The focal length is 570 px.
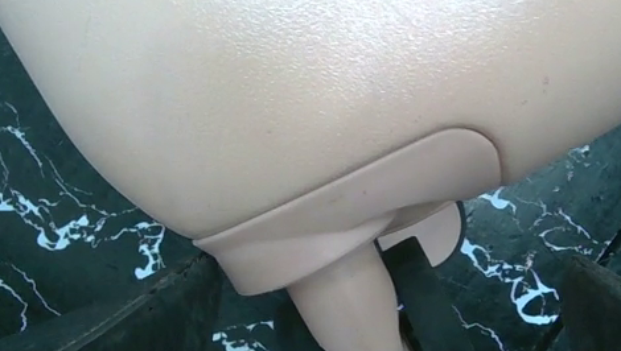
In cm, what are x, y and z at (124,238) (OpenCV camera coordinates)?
(-10.5, 3.6, 34.6)

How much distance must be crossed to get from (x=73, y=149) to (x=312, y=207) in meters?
0.257

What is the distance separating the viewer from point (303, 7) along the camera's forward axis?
11.9 cm

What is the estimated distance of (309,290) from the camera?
5.36 inches

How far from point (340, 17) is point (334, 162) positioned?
0.098ft

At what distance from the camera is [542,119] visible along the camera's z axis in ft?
0.403

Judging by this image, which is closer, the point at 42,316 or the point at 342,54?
the point at 342,54

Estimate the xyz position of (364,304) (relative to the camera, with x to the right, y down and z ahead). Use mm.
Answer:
(13, 31, 136)

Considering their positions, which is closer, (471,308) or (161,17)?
(161,17)

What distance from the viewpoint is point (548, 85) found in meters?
0.120

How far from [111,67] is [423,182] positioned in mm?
71

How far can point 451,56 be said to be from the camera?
11.7cm

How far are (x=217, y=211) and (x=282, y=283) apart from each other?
2.2 cm

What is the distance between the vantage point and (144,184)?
131mm

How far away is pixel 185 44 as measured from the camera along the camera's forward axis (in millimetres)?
124

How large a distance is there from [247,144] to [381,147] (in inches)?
1.10

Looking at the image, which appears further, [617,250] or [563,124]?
[617,250]

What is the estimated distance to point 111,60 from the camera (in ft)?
0.421

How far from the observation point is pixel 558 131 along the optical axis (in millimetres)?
126

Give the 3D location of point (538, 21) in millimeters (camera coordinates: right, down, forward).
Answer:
(48, -33, 116)

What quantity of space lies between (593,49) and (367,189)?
5.9 centimetres
